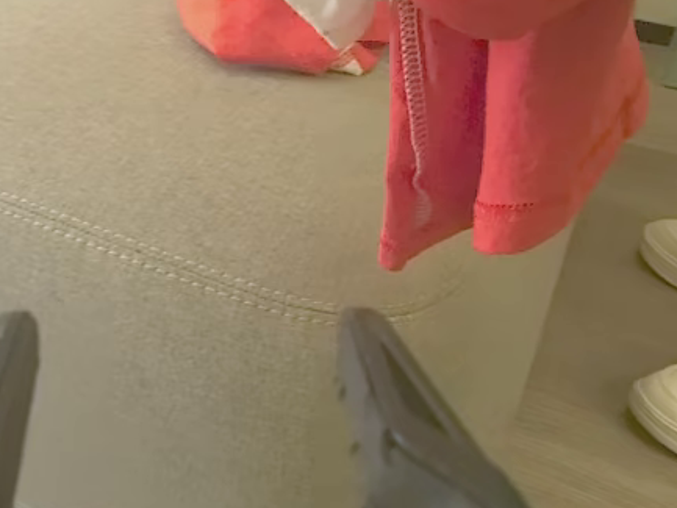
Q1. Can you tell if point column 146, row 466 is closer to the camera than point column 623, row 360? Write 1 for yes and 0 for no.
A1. 1

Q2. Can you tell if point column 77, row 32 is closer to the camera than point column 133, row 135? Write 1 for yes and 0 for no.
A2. 0

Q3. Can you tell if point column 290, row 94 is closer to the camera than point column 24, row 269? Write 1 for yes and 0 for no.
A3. 0

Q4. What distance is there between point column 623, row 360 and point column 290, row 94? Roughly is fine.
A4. Somewhere around 599 millimetres.

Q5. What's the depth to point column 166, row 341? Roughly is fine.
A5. That's 356 millimetres.

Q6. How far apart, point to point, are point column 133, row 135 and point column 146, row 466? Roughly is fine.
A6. 175 millimetres or so.

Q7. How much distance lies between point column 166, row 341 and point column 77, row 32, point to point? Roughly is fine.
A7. The distance is about 237 millimetres.

